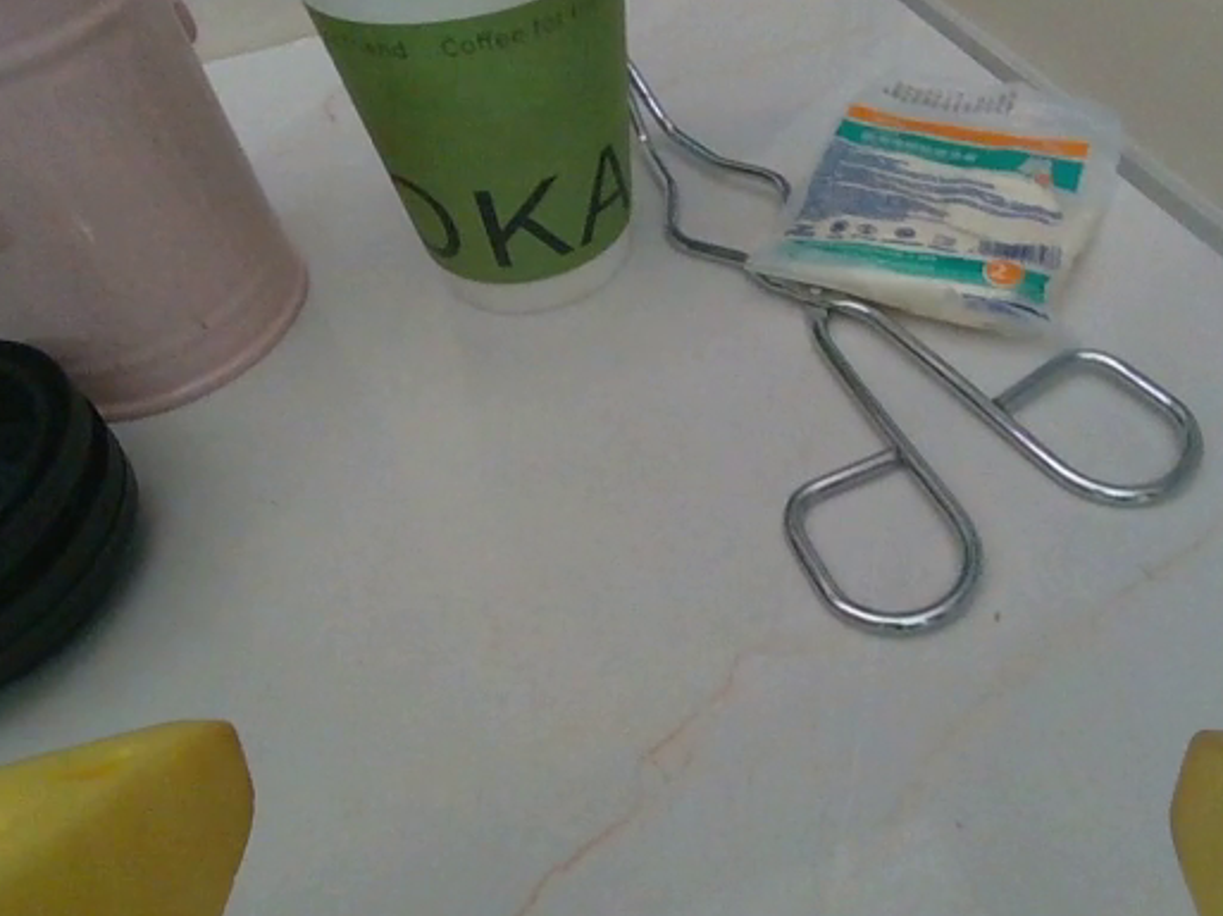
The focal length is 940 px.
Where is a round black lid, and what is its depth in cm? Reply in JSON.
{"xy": [10, 514], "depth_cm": 18.9}
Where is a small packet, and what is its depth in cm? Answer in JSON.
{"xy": [945, 192], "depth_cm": 29.3}
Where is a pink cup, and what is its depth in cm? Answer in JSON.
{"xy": [75, 156], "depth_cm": 21.7}
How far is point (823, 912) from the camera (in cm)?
16.9
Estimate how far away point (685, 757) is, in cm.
19.0
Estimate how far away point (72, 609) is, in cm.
20.6
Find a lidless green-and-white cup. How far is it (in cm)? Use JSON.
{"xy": [456, 96], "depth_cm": 22.3}
